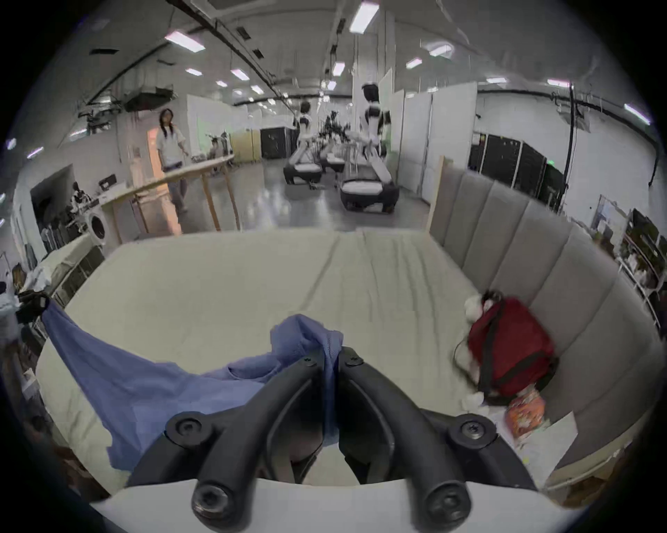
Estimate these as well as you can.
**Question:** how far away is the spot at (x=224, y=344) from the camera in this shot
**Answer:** Estimated at 411 millimeters.

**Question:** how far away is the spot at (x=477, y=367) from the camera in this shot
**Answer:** Estimated at 353 millimeters.

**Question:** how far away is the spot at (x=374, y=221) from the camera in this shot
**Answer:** Estimated at 2111 millimeters.

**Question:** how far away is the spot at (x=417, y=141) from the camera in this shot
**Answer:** Estimated at 2633 millimeters.

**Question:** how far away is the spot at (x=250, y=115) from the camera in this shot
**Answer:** Estimated at 5538 millimeters.

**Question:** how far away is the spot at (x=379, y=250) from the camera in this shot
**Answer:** Estimated at 763 millimeters.

